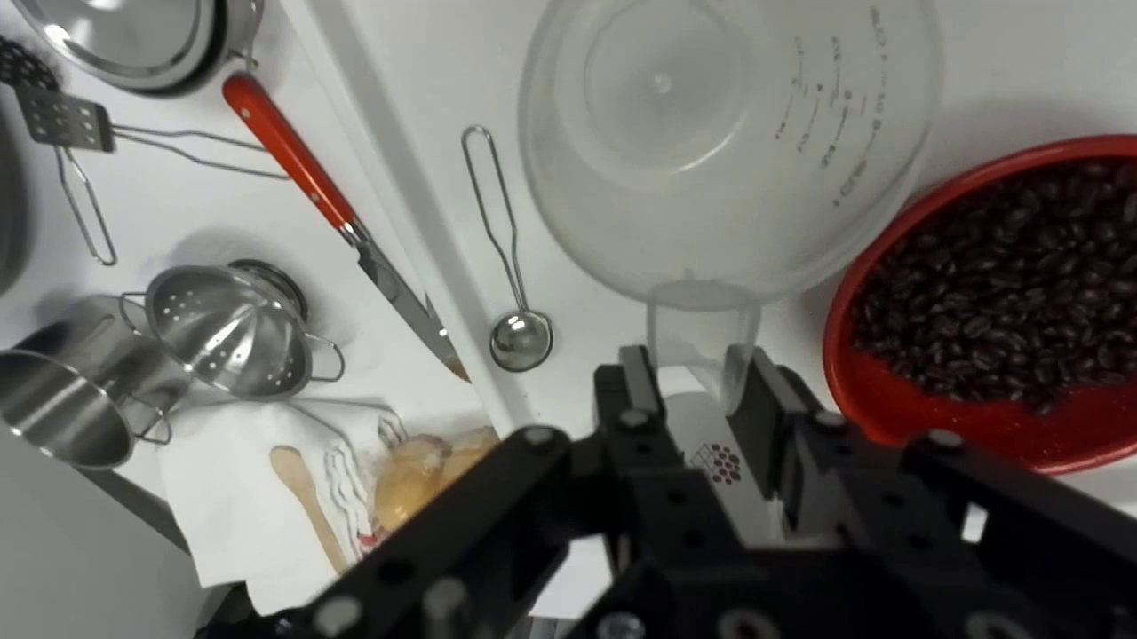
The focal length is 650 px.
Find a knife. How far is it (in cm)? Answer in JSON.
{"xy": [292, 150], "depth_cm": 33.4}
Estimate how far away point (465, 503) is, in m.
0.10
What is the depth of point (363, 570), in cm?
8.9
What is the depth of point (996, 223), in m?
0.27
